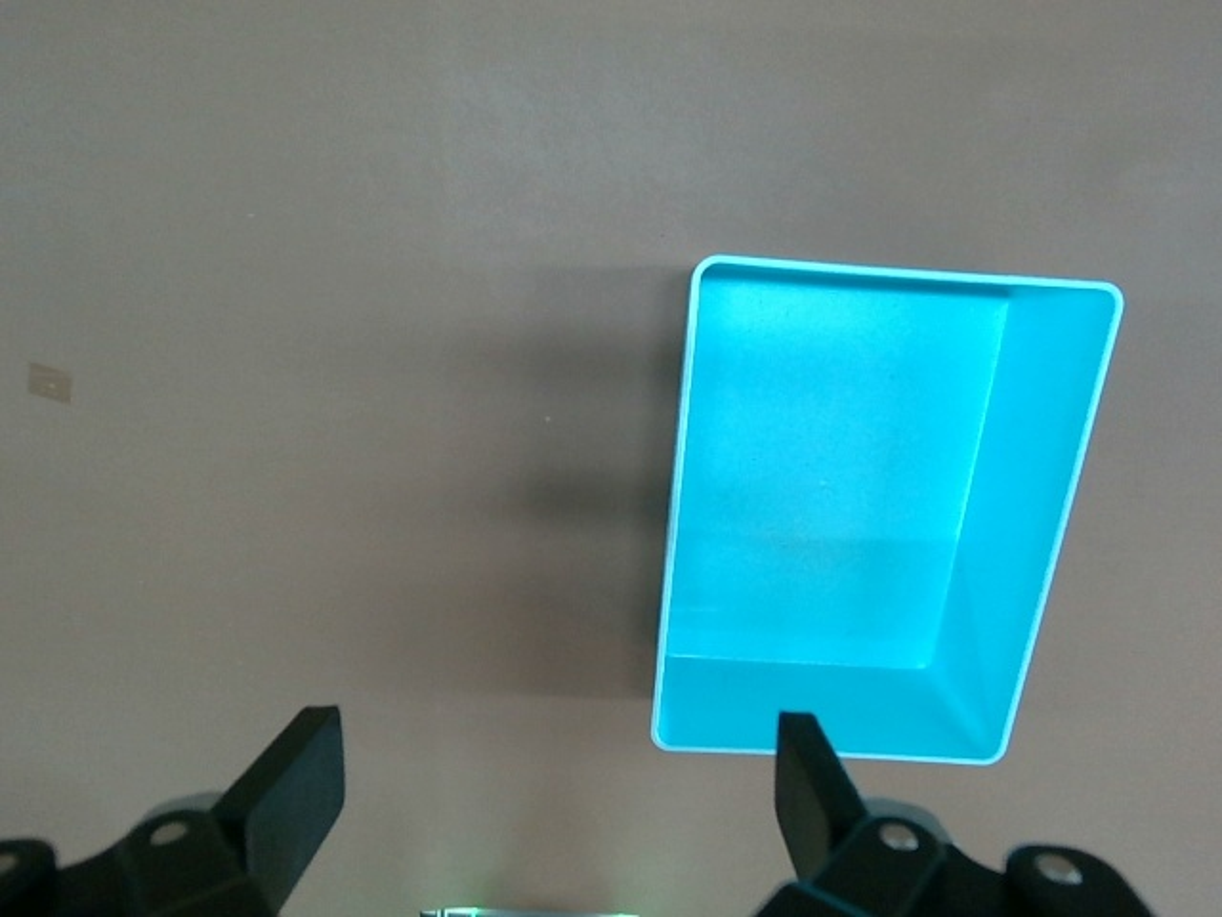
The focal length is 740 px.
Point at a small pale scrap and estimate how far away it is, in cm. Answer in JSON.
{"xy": [48, 383], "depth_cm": 51.8}
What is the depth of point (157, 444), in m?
0.531
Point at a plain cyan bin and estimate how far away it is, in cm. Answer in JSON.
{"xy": [884, 425], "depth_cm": 52.9}
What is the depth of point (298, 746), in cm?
13.1
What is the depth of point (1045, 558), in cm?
45.6
